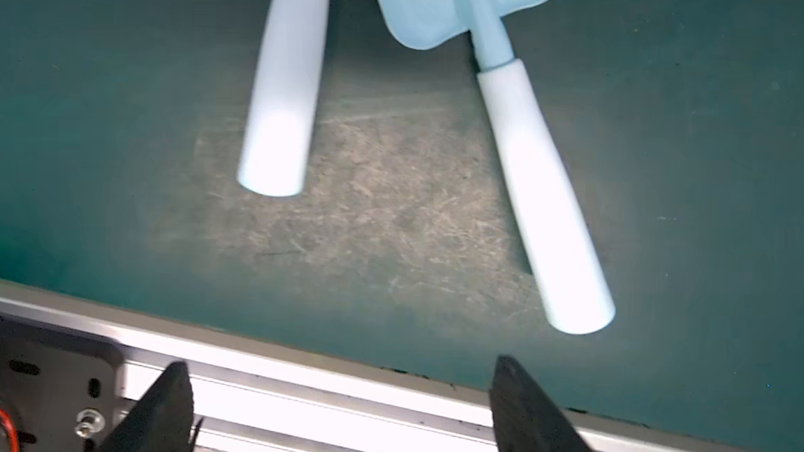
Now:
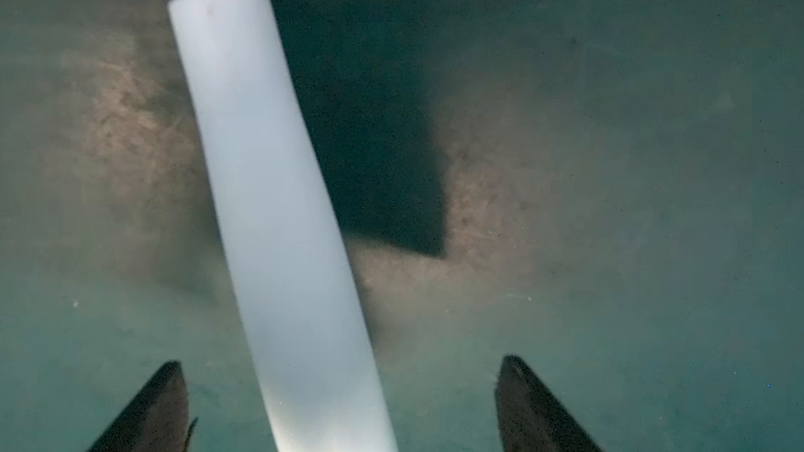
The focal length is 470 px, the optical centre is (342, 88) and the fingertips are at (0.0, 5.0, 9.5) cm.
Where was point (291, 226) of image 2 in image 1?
[546, 182]
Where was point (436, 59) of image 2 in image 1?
[604, 84]
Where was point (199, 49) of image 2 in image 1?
[494, 96]
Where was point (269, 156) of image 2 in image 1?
[531, 141]
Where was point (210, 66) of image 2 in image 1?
[501, 101]
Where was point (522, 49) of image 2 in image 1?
[649, 72]
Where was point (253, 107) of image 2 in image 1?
[521, 118]
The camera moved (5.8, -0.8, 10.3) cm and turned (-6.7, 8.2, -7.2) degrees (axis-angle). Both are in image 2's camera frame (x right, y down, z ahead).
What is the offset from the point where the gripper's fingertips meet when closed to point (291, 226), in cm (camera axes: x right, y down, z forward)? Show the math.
Match in image 1: (546, 182)
Lens distortion: small
Corrected for the turn = (546, 182) rotated by (6.7, -8.2, 7.2) degrees = (458, 142)
Shift in x = 458 - 291 = 167 px
Pixels from centre = 458 - 342 = 116 px
Depth = (focal length * move right - pixels from centre * move ahead) / shift = (470 * 5.8 - 116 * 10.3) / 167 = (2726 - 1194.8) / 167 = 1531.2 / 167 = 9.2 cm
Right of the camera ≈ -1.0 cm
Down from the camera ≈ 2.5 cm
From the fingertips = (right, down, depth) - fingertips = (-1.0, 2.5, 9.2) - (0.0, 5.0, 9.5) = (-1.0, -2.5, -0.3) cm
Is that point where the fingertips would close? no
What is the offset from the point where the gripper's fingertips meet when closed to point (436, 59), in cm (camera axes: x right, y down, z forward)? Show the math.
Match in image 1: (604, 84)
Lens distortion: small
Corrected for the turn = (604, 84) rotated by (6.7, -8.2, 7.2) degrees = (525, 58)
Shift in x = 525 - 436 = 89 px
Pixels from centre = 525 - 342 = 183 px
Depth = (focal length * move right - pixels from centre * move ahead) / shift = (470 * 5.8 - 183 * 10.3) / 89 = (2726 - 1884.9) / 89 = 841.1 / 89 = 9.5 cm
Right of the camera = (x - centre x) * depth / focal length = (436 - 342) * 9.5 / 470 = 1.9 cm
Down from the camera = (y - centre y) * depth / focal length = (59 - 88) * 9.5 / 470 = -0.6 cm
From the fingertips = (right, down, depth) - fingertips = (1.9, -0.6, 9.5) - (0.0, 5.0, 9.5) = (1.9, -5.6, 0.0) cm
Is that point where the fingertips would close? no
